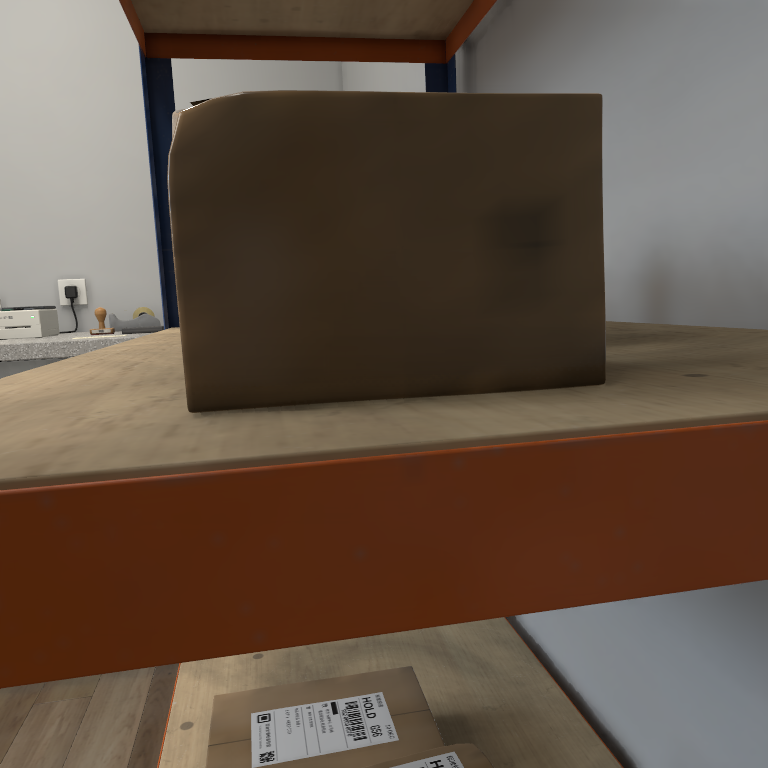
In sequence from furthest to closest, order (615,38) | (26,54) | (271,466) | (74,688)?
(26,54), (74,688), (615,38), (271,466)

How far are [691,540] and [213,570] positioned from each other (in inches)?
4.33

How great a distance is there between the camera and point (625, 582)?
6.05 inches

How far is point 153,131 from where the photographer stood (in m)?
0.946

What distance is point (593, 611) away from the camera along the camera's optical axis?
2.350 feet

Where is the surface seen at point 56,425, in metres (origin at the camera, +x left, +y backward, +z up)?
(0.092, -0.184, -0.012)

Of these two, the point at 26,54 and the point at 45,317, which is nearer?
the point at 45,317

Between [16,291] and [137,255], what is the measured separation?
0.392 m

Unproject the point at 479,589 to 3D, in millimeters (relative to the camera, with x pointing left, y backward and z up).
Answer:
(-21, -147, -46)

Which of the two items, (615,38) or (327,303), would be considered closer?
(327,303)

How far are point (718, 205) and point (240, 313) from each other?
0.424 meters

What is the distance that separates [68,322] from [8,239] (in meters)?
0.309

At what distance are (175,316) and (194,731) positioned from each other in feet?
1.835

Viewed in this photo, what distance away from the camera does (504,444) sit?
0.145m

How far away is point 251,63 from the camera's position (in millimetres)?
2157

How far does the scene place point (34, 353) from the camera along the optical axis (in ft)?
5.129

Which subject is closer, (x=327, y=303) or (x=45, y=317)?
(x=327, y=303)

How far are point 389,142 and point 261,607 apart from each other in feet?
0.425

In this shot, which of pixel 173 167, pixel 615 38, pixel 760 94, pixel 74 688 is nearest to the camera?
pixel 173 167

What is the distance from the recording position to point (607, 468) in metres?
0.149

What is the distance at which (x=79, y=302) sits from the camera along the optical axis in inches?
84.17

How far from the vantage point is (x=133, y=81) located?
6.881 feet

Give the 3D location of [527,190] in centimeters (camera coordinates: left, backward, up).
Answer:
(-4.3, -19.7, 5.8)
